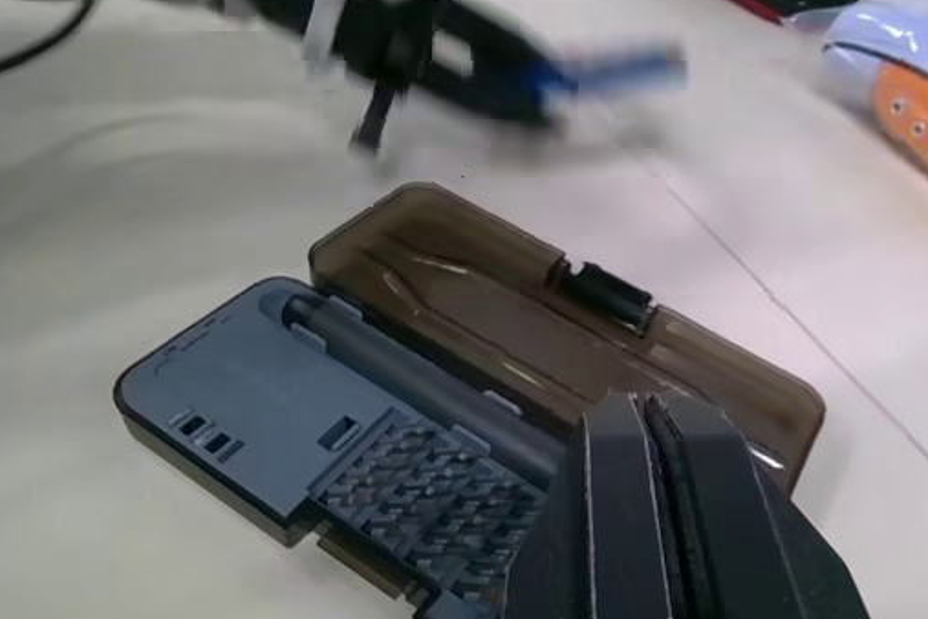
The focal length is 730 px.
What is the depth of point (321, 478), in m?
0.213
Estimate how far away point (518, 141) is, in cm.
39.7
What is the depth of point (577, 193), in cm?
37.9
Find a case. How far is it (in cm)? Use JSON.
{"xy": [388, 405], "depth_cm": 23.9}
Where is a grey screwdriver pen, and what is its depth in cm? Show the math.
Pixel: (445, 400)
Edges: (410, 405), (435, 366)
Size in the image = √((435 - 410)² + (405 - 366)²) = 46 px
True size ≈ 1.6 cm
Depth = focal length · true size / size in the image = 730 · 1.6 / 46 = 25.4 cm
